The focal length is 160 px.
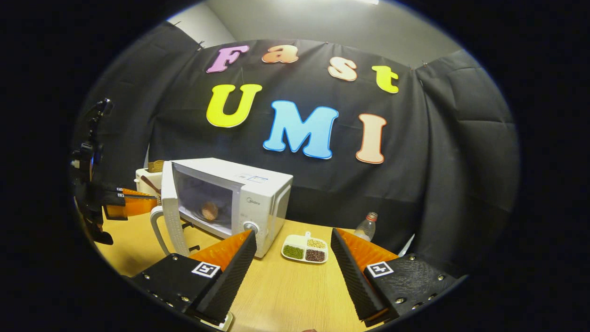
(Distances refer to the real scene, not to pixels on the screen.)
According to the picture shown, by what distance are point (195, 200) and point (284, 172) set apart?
17.99 inches

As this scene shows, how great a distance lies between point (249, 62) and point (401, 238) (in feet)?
5.341

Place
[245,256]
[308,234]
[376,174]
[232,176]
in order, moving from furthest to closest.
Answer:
[376,174]
[308,234]
[232,176]
[245,256]

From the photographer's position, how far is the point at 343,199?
28.98 inches

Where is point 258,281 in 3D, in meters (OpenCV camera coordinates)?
(-0.089, 0.317, 0.253)

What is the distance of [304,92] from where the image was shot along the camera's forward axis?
2.440 ft

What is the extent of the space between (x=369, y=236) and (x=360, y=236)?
0.031 meters

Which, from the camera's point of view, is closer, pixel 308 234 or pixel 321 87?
pixel 308 234

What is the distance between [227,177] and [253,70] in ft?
2.672

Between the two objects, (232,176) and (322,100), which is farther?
(322,100)

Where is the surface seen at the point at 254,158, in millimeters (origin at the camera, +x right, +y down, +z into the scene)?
(-211, -44, 765)

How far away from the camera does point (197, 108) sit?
2.479ft

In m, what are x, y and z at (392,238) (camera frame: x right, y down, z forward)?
(0.601, 0.500, 0.675)

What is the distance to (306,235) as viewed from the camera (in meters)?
0.536

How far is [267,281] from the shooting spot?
0.263 m

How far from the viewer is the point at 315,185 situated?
750mm

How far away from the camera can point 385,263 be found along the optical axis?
62 mm

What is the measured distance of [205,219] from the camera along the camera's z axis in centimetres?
41.9

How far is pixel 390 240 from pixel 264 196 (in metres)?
0.861

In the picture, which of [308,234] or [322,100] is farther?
[322,100]

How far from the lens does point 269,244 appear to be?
40.4 cm

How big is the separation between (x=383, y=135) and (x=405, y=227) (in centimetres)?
64.2

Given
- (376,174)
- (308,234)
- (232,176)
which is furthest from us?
(376,174)
